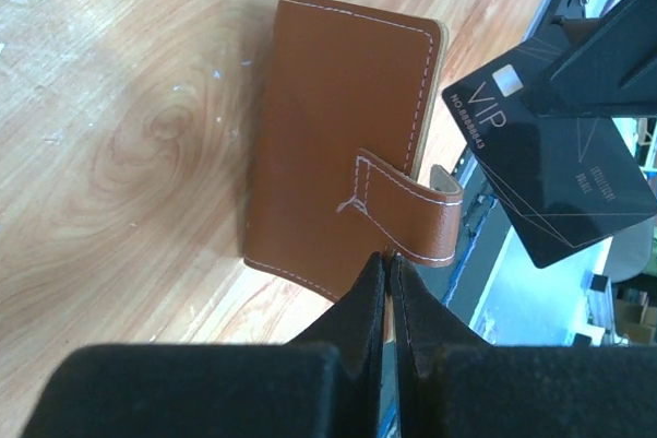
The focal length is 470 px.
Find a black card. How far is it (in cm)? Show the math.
Position in the image: (573, 192)
Endpoints: (499, 57), (600, 239)
Size in pixels = sqrt((600 - 499)^2 + (239 - 57)^2) = 208 px
Physical size ≈ 8.4 cm
Depth = focal length * physical size / size in pixels = 470 * 8.4 / 208 = 19.0 cm
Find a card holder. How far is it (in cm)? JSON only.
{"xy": [342, 206], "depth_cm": 15.6}
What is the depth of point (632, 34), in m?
0.170
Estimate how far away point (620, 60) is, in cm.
17.4
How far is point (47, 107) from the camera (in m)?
0.131
